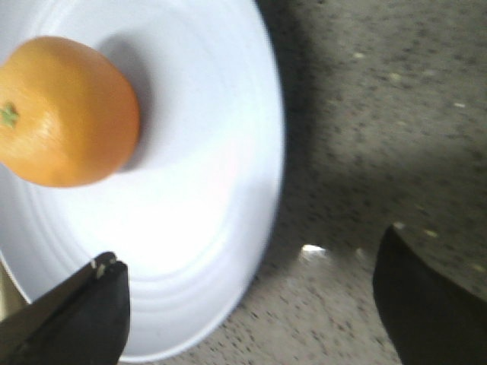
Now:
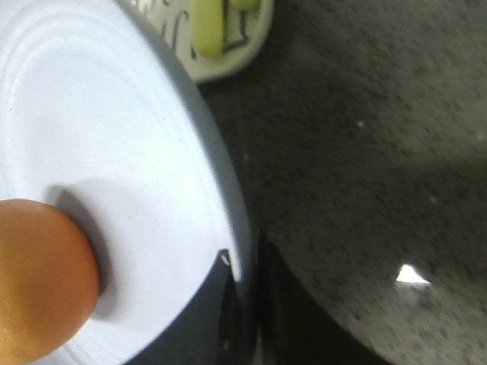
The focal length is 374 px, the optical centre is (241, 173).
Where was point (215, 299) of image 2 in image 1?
on the gripper
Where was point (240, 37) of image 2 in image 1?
out of view
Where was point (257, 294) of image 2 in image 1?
on the gripper
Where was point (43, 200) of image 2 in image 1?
out of view
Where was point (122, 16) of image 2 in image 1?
out of view
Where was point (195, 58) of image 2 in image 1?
out of view
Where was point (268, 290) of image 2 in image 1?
on the gripper
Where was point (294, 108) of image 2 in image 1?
out of view
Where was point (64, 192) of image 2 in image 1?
out of view
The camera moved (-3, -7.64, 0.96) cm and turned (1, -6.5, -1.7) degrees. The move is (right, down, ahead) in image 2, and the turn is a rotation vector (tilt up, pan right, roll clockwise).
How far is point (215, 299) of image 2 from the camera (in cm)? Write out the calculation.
Match in image 1: it moves with the camera, so can't triangulate
Depth by eye ~ 8.3 cm
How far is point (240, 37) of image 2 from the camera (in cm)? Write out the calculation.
Match in image 1: out of view, so can't triangulate
Depth by eye ~ 19.9 cm
